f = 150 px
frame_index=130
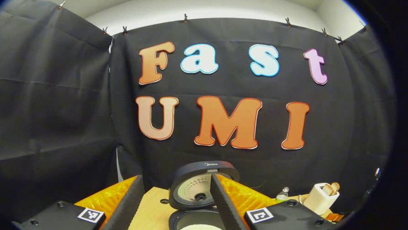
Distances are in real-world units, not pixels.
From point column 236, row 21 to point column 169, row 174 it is 52.4 inches.
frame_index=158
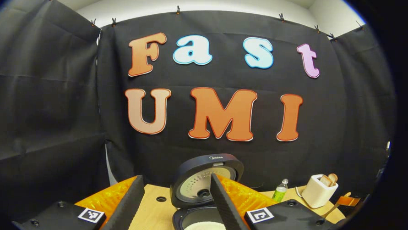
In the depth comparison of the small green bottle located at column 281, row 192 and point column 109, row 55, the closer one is the small green bottle located at column 281, row 192.
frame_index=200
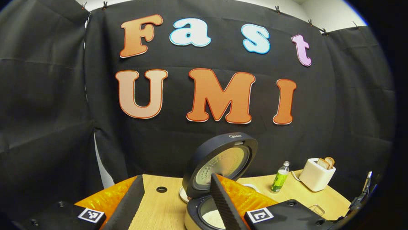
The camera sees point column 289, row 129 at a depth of 34.6 inches.
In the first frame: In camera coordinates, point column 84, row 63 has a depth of 27.4 inches.
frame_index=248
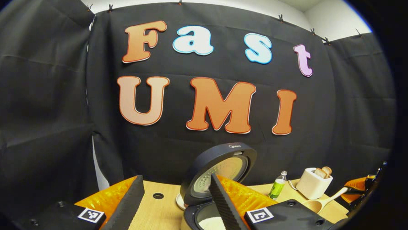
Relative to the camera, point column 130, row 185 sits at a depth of 4.3 inches.
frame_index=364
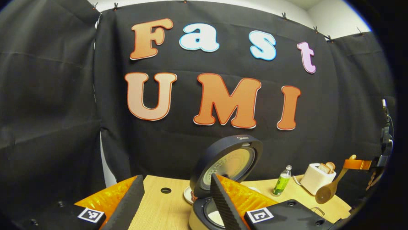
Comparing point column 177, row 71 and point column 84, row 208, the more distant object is point column 177, row 71.
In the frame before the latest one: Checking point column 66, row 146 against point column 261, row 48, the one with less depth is point column 66, row 146.
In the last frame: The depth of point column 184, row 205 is 22.7 inches.
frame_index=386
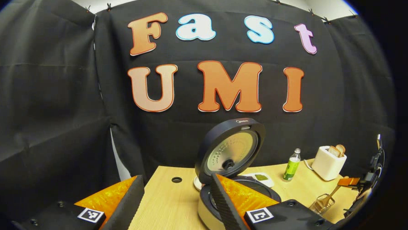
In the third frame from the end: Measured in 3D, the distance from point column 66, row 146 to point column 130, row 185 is 31.0 inches.
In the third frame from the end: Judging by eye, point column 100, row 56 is 28.9 inches from the camera.
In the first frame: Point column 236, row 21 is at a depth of 33.3 inches.
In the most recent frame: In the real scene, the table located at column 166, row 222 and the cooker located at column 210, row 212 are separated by 8.9 inches, point to point.
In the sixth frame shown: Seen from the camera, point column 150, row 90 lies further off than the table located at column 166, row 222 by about 17.4 inches.
